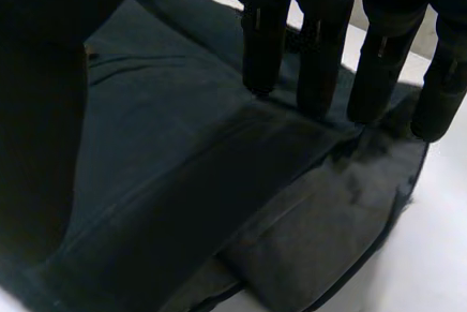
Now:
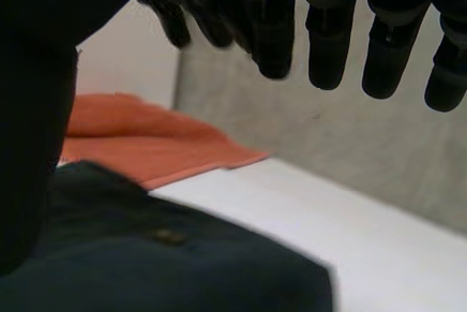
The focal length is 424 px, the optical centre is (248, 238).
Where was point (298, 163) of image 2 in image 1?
out of view
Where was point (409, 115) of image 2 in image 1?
out of view
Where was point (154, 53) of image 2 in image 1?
out of view
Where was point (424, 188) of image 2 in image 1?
out of view
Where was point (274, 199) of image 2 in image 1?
out of view
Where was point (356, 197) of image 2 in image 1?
out of view
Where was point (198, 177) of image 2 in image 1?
out of view
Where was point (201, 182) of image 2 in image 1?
out of view
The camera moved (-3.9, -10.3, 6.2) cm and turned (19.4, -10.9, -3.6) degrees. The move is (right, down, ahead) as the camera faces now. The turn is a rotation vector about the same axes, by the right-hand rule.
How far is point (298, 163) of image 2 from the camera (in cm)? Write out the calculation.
Match in image 1: out of view, so can't triangulate
Depth by eye ≈ 77.2 cm
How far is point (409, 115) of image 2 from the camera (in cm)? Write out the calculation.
Match in image 1: out of view, so can't triangulate
Depth by eye ≈ 63.1 cm
